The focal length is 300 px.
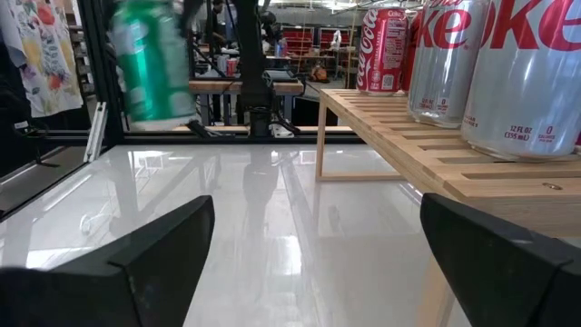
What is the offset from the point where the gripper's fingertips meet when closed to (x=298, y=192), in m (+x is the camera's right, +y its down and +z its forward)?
(0.012, 0.033, 0.424)

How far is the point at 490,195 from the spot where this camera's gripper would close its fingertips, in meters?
0.10

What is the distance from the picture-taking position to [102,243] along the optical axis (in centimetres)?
38.1

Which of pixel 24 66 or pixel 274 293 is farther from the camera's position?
pixel 24 66

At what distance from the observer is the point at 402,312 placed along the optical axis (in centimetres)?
28.7

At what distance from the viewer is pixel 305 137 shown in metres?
0.80

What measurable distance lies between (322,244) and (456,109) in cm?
22.4

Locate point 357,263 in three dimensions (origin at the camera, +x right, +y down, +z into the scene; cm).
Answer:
(8.6, 12.0, 35.4)

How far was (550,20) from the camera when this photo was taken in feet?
0.52

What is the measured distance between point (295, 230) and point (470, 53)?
291mm

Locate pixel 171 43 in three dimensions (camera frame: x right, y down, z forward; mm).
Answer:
(-119, -125, 305)

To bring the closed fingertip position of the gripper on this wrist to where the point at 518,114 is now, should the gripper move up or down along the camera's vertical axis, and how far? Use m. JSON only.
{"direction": "up", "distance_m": 0.048}

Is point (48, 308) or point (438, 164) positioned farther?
point (438, 164)

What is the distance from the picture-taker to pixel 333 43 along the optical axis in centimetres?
413.6

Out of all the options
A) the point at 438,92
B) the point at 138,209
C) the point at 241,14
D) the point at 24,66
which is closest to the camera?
the point at 438,92

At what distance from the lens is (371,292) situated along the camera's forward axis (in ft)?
1.03

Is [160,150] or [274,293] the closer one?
[274,293]

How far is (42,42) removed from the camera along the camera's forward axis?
103.17 inches

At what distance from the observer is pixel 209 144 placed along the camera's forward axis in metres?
0.78

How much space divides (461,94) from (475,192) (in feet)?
0.47

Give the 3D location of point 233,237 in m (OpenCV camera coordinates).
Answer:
(-0.070, 0.100, 0.399)

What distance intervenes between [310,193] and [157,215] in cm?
25.2

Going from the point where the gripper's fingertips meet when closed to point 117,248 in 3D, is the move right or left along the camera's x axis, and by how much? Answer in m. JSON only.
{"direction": "left", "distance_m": 0.050}

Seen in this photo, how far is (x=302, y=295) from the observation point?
12.08 inches

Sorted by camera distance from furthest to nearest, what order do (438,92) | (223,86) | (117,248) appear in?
(223,86), (438,92), (117,248)

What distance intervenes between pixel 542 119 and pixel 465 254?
14.4cm

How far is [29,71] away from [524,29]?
134.68 inches
